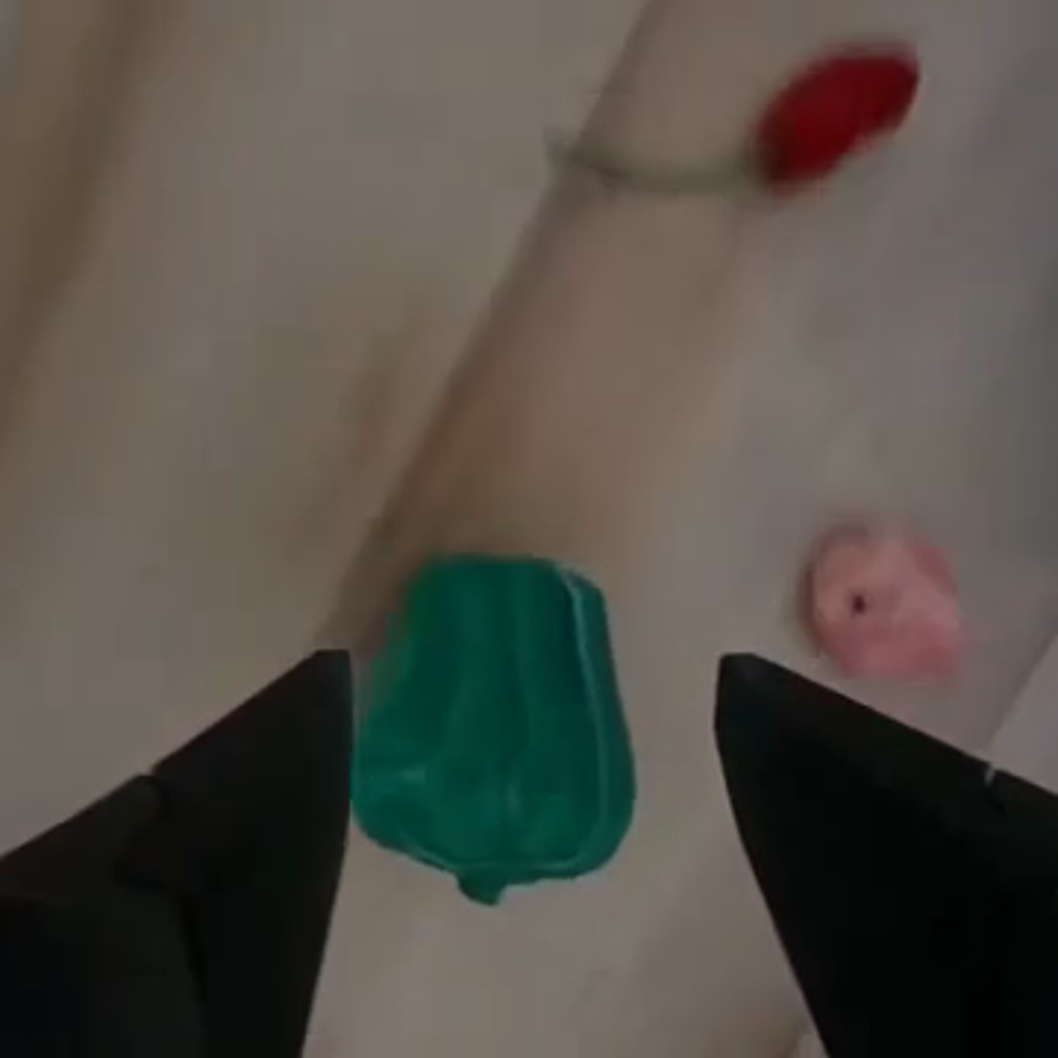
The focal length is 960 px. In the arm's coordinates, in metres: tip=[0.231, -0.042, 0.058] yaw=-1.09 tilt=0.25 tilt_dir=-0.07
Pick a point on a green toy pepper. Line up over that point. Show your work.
Green toy pepper: at (501, 721)
Spot straight below the gripper: (469, 611)
Gap right in the image: about 0.004 m
Gap up in the image: about -0.016 m
Image right, in the arm's axes = (cos(yaw), sin(yaw)) = (cos(-1.09), sin(-1.09)) = (0.462, -0.887)
Image up, in the arm's axes = (-sin(yaw), cos(yaw)) = (0.887, 0.462)
Move = gap right * image right + gap up * image up = 0.004 * (0.462, -0.887) + (-0.016) * (0.887, 0.462) = (-0.012, -0.011) m
New position = tip + move = (0.231, -0.042) + (-0.012, -0.011) = (0.219, -0.053) m
Length of the move = sqrt((-0.012)^2 + (-0.011)^2) = 0.016 m
Already lined up (within 0.02 m)? 0.016 < 0.02, so yes
